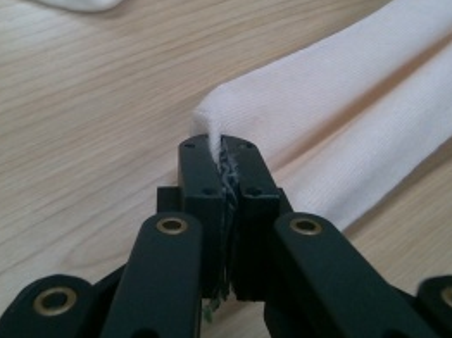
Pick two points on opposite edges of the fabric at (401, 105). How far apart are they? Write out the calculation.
Physical size ≈ 5.5 cm
Edges: (355, 25), (428, 152)
Size in the image = √((428 − 355)² + (152 − 25)²) = 146 px
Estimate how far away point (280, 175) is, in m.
0.11
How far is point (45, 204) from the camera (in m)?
0.12
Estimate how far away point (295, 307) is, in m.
0.07
